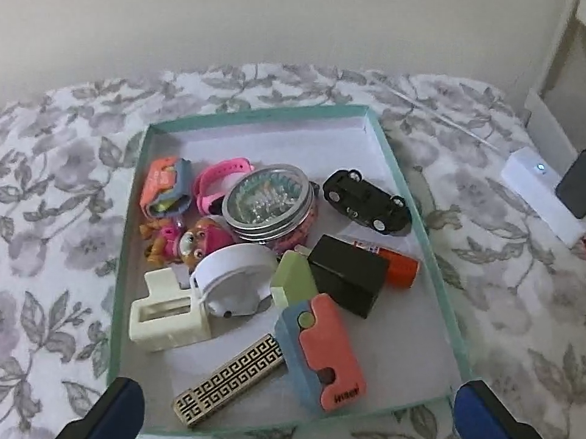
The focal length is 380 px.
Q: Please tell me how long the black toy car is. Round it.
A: I'd guess 8cm.
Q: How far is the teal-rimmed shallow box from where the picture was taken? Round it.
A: The camera is 26cm from the teal-rimmed shallow box.
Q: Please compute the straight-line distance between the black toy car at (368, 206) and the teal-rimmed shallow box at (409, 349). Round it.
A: I get 12cm.
